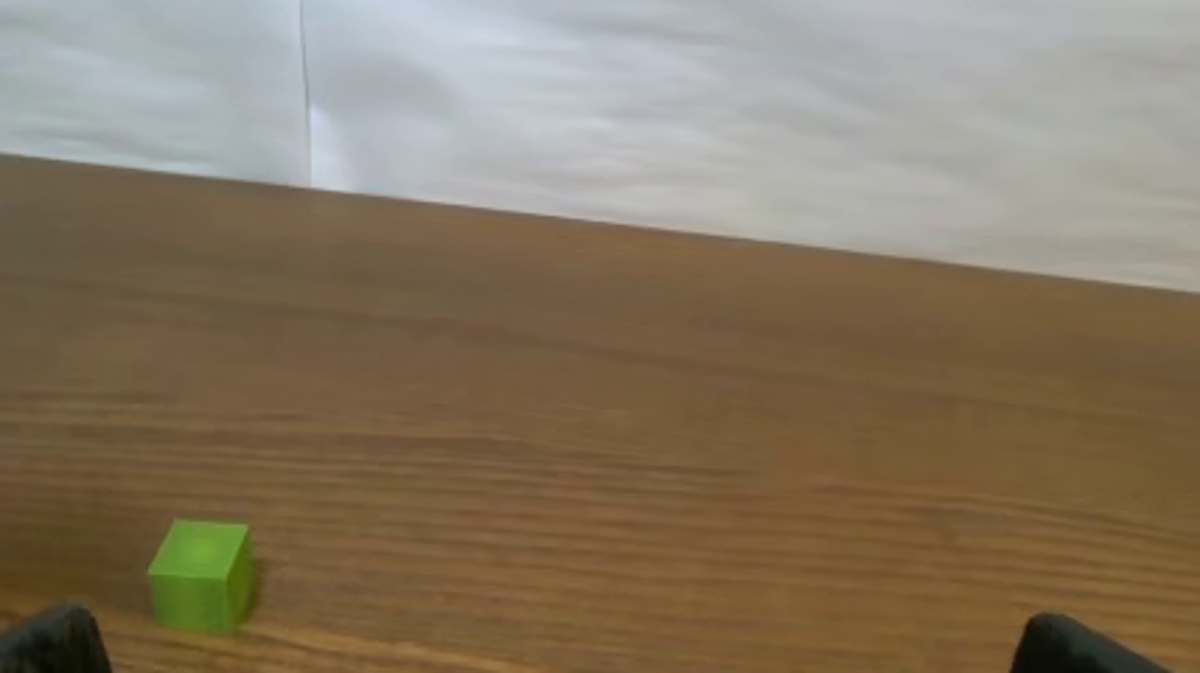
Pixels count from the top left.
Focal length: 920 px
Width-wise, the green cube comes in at 3.3 cm.
